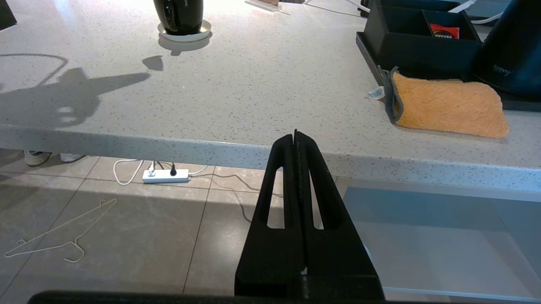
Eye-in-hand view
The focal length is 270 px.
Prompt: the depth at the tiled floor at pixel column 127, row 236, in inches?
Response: The depth is 44.7 inches.

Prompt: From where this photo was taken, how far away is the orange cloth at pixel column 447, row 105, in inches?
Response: Close to 13.9 inches.

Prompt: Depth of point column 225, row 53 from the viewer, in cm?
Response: I'd estimate 46.8 centimeters.

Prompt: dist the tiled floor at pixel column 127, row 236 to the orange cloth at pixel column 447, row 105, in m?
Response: I get 1.211 meters.

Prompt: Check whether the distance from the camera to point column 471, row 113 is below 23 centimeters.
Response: no

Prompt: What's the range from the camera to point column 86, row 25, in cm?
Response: Depth: 50.6 centimeters.

